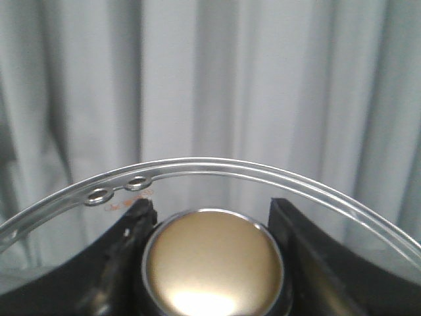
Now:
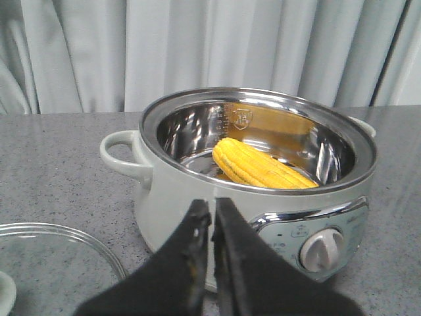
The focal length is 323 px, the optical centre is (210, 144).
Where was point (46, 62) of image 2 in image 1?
hidden
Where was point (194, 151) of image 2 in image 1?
out of view
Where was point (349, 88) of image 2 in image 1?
[405, 219]
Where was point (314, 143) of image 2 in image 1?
out of view
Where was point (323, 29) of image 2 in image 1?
[372, 157]
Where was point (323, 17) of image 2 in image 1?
[371, 144]
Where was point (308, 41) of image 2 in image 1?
[355, 173]
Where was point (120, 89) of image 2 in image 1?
hidden
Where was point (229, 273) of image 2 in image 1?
on the gripper
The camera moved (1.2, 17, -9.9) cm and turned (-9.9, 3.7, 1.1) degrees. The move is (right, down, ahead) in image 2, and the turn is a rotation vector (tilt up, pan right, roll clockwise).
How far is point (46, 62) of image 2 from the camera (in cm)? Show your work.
Match in image 1: hidden, so can't triangulate
Estimated depth: about 59.5 cm
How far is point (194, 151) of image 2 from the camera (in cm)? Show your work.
Match in image 1: out of view, so can't triangulate
Estimated depth: about 43.2 cm
